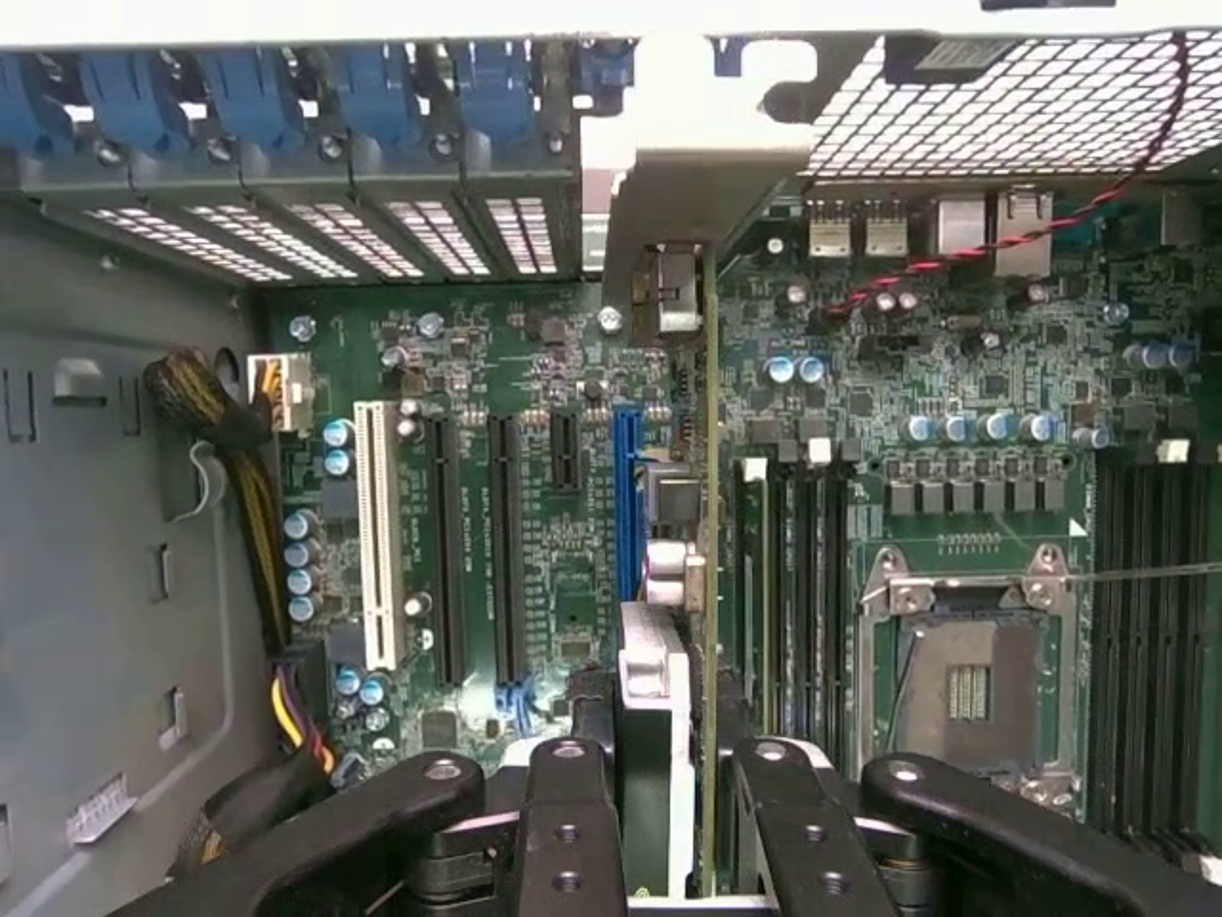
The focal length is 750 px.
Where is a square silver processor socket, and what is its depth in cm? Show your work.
Pixel: (965, 677)
Edges: (858, 664), (1074, 664)
Size in the image = 1074 - 858 = 216 px
True size ≈ 7.6 cm
Depth = focal length · true size / size in the image = 750 · 7.6 / 216 = 26.4 cm
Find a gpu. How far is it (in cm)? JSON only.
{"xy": [678, 575], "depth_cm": 14.3}
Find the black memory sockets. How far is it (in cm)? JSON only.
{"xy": [793, 554], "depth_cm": 25.3}
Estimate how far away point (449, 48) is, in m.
0.123
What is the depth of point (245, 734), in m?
0.232
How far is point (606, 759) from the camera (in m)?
0.114
